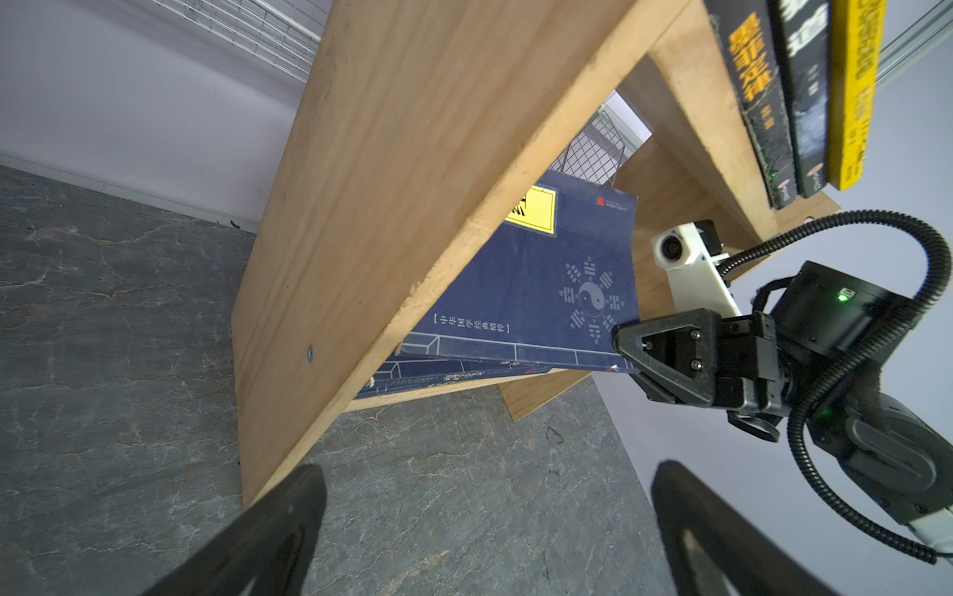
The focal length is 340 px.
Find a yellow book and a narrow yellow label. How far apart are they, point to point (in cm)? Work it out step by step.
Yellow book: at (849, 60), depth ≈ 11.6 cm
Narrow yellow label: at (534, 212), depth ≈ 23.8 cm
Gap in the image plane ≈ 9.3 cm
Depth gap = 23.8 − 11.6 = 12.2 cm
Total distance = √(gap in the image plane² + depth gap²) = √(9.3² + 12.2²) = 15.3 cm
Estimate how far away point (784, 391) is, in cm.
25.6
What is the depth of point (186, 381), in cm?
33.0
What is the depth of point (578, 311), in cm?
23.4
